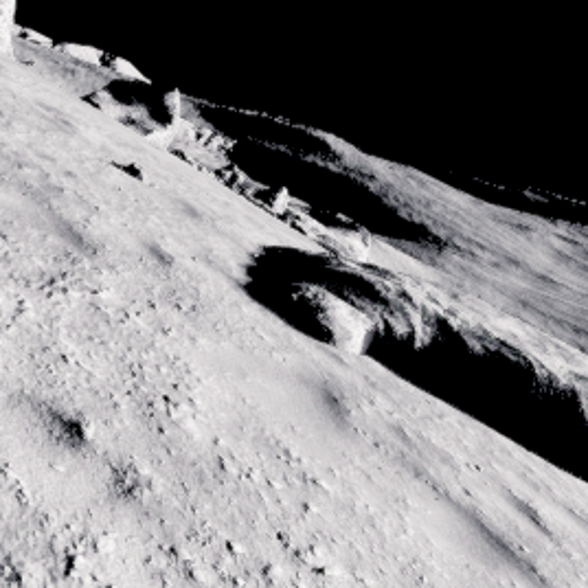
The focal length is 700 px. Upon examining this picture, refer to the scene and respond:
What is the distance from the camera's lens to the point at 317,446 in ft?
16.2

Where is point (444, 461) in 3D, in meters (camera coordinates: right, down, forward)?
(1.33, 1.39, 6.17)

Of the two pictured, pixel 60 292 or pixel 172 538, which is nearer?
pixel 172 538

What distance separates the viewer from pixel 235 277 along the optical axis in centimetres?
825

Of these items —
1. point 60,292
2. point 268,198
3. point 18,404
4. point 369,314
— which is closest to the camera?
point 18,404

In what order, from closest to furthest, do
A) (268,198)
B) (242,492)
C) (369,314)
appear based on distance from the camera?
(242,492) → (369,314) → (268,198)

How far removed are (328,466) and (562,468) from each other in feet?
15.9

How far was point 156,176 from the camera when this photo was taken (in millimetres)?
12588

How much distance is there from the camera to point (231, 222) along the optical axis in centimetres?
1253

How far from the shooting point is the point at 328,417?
558 cm

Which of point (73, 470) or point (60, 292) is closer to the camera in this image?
point (73, 470)

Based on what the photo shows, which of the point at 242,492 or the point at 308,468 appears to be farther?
the point at 308,468

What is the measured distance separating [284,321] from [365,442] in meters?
2.30

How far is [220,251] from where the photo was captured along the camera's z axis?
30.1 feet

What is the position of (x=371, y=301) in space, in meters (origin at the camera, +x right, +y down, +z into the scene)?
(1.01, 0.06, 8.77)

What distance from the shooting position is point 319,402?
19.0ft

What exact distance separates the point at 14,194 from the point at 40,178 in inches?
42.4

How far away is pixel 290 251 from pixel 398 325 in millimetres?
3508

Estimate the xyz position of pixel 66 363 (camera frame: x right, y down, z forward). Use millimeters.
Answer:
(-1168, 325, 4132)

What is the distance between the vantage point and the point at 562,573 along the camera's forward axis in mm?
5250

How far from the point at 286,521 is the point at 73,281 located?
2422 mm

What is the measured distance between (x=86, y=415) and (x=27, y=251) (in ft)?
6.67

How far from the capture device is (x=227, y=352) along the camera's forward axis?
5701 mm
